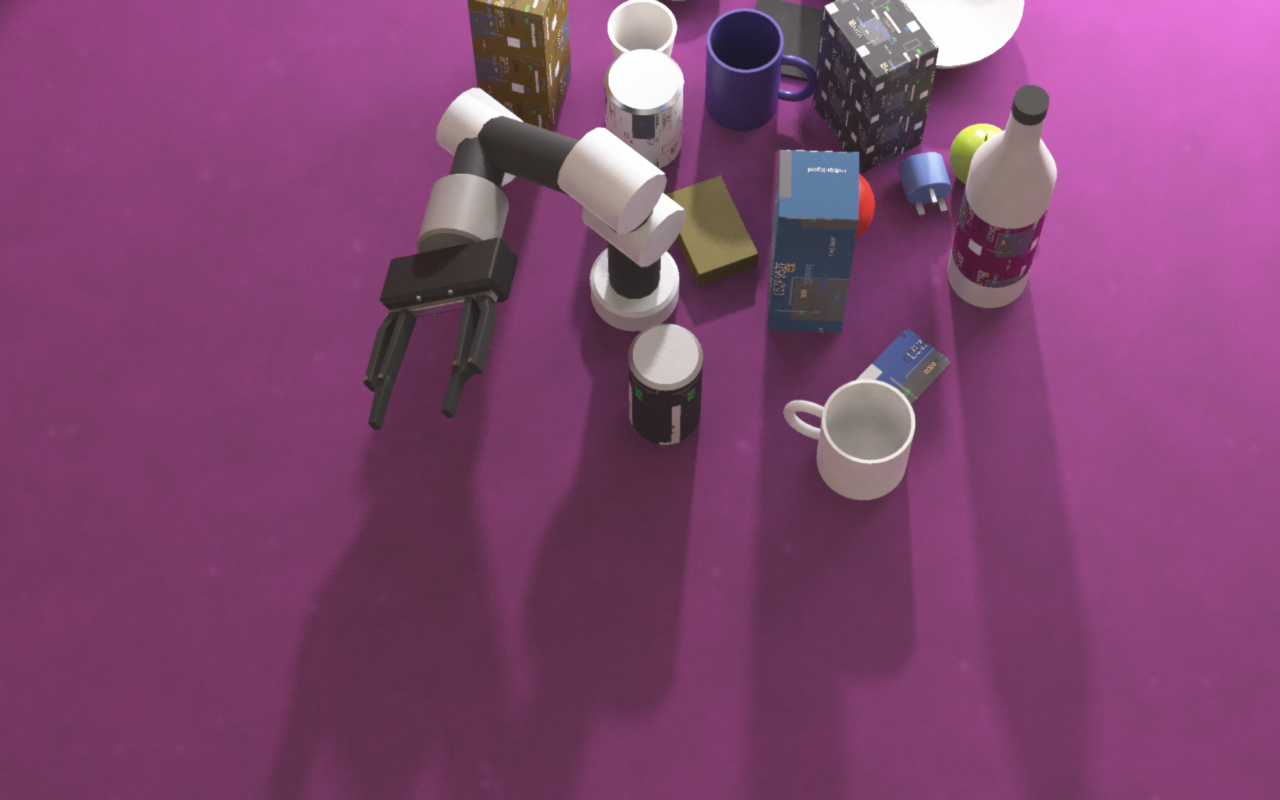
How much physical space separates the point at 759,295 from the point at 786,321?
4.9cm

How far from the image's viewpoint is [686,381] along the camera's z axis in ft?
7.001

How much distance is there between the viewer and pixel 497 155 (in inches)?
85.76

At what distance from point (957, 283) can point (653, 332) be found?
12.71 inches

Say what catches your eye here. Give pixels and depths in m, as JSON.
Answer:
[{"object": "mug", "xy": [860, 437], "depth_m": 2.237}, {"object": "card", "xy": [907, 365], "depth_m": 2.273}]

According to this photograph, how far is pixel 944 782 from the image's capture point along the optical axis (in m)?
2.098

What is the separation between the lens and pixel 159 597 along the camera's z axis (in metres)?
2.176

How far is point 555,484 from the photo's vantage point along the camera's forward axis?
87.49 inches

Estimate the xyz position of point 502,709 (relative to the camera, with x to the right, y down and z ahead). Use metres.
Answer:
(-0.120, 0.271, 2.129)

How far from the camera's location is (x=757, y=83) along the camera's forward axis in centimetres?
231.4

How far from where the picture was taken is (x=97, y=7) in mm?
2454

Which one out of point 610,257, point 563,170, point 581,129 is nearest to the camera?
point 563,170

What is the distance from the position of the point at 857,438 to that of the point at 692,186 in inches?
11.74

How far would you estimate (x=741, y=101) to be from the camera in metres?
2.338

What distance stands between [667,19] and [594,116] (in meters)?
0.121

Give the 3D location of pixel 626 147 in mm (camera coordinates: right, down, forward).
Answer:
(-12, -215, 2075)

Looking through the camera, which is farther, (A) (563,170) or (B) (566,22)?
(B) (566,22)
